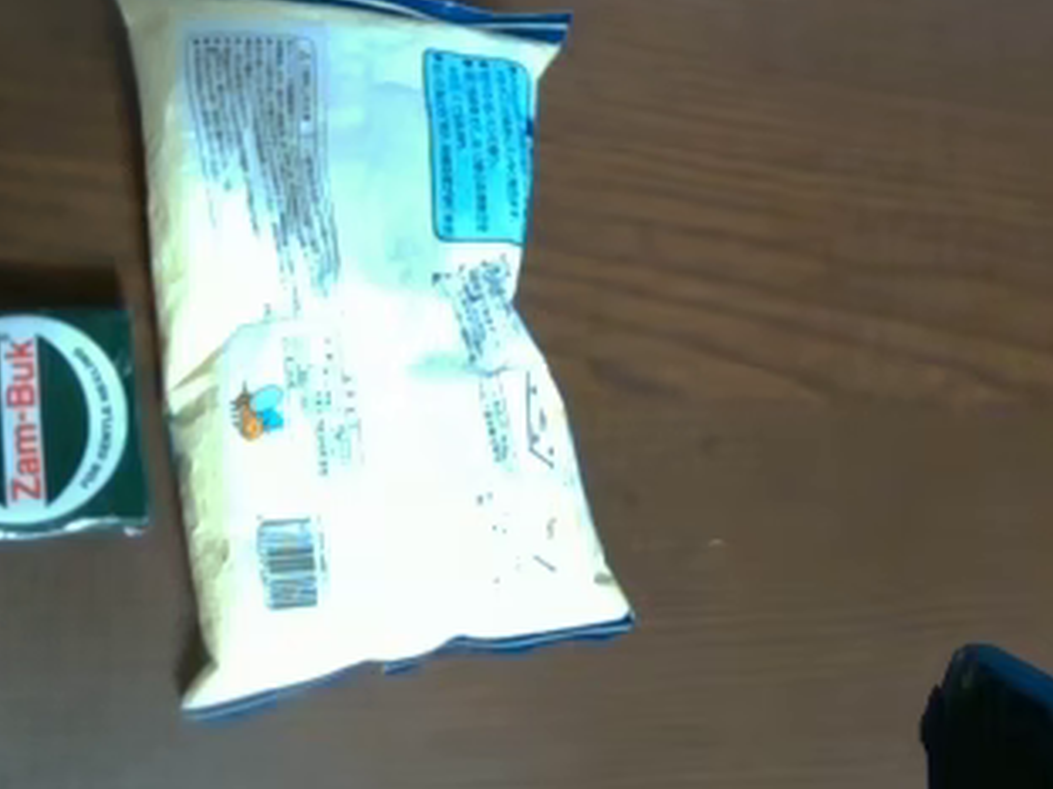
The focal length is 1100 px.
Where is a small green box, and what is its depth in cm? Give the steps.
Pixel: (21, 375)
Edge pixels: (18, 313), (28, 539)
Span in the image = √((28 − 18)² + (539 − 313)²) = 226 px
Actual span ≈ 6.0 cm
Depth = focal length × actual span ÷ span in the image = 1100 × 6.0 ÷ 226 = 29.2 cm
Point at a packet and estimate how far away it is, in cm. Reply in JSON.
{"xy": [396, 544], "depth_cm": 30.2}
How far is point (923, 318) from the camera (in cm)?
44.0
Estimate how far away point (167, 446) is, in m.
0.331
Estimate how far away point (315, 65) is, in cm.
29.8
